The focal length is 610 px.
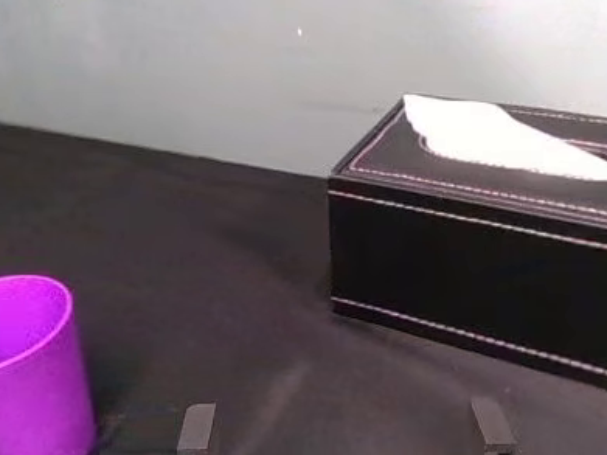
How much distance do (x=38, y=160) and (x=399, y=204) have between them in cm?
40.9

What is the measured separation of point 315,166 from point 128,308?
491mm

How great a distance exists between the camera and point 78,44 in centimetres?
93.1

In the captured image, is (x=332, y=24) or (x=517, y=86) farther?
(x=332, y=24)

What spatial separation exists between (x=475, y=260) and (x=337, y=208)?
77 mm

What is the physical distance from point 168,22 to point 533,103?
48.8 centimetres

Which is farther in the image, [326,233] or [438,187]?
[326,233]

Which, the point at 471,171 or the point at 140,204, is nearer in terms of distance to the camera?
the point at 471,171

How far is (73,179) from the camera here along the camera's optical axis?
54.3 cm

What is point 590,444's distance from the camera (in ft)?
0.928

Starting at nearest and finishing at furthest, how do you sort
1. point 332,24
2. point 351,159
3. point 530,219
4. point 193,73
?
point 530,219 → point 351,159 → point 332,24 → point 193,73

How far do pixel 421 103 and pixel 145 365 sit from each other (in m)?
0.216

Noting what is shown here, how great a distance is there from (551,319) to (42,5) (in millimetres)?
895

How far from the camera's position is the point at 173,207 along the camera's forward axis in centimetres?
49.2

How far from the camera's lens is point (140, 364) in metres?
0.345

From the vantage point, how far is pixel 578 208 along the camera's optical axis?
28.1 centimetres

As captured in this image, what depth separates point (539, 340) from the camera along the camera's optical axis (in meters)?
0.313

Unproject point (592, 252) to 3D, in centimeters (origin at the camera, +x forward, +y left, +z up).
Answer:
(27.5, -13.1, -1.1)

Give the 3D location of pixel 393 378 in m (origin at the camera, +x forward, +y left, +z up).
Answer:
(0.325, -0.048, -0.080)

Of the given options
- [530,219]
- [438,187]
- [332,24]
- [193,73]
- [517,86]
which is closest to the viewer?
[530,219]

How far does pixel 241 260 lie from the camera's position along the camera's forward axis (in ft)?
1.396

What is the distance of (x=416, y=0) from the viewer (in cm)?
66.8

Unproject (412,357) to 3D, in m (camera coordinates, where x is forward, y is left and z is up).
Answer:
(0.337, -0.060, -0.072)
